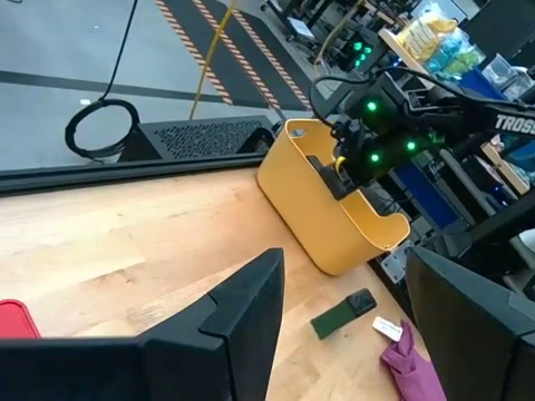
Side offset from my fingertips to the red lid?
(A) 218mm to the right (B) 218mm to the left
Answer: B
how far do the fingers have to go forward to get to the red lid
(A) 157mm (B) 102mm
Answer: B
